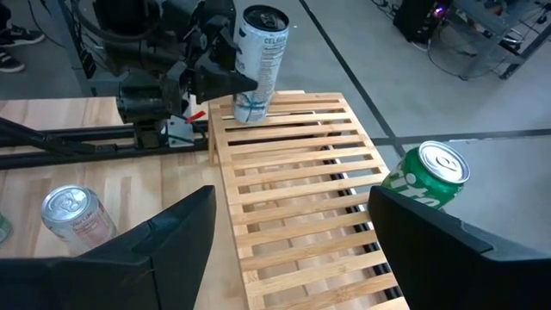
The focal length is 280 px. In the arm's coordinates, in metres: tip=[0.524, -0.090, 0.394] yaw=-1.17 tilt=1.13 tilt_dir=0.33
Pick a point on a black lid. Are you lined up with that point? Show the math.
Black lid: at (267, 18)
Spot straight below the gripper: below the picture
Error right in the picture ≈ -0.015 m
Error up in the picture ≈ 0.271 m
Picture right, in the arm's axes = (cos(yaw), sin(yaw)) = (cos(-1.17), sin(-1.17)) = (0.390, -0.921)
Picture up, in the arm's axes = (-sin(yaw), cos(yaw)) = (0.921, 0.390)
Move = error right × picture right + error up × picture up = -0.015 × (0.390, -0.921) + 0.271 × (0.921, 0.390) = (0.244, 0.120) m
Target = tip + move = (0.524, -0.090) + (0.244, 0.120) = (0.768, 0.030) m
Length of the move = √(0.244² + 0.120²) = 0.272 m
Lined up (within 0.02 m)? 0.272 ≥ 0.02, so no
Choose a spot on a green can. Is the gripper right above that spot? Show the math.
Green can: at (429, 176)
Spot straight below the gripper: below the picture
Error right in the picture ≈ 0.161 m
Error up in the picture ≈ 0.114 m
Picture right, in the arm's axes = (cos(yaw), sin(yaw)) = (cos(-1.17), sin(-1.17)) = (0.390, -0.921)
Picture up, in the arm's axes = (-sin(yaw), cos(yaw)) = (0.921, 0.390)
Move = error right × picture right + error up × picture up = 0.161 × (0.390, -0.921) + 0.114 × (0.921, 0.390) = (0.168, -0.104) m
Target = tip + move = (0.524, -0.090) + (0.168, -0.104) = (0.692, -0.194) m
Length of the move = √(0.168² + (-0.104)²) = 0.198 m
Lined up (within 0.02 m)? 0.198 ≥ 0.02, so no
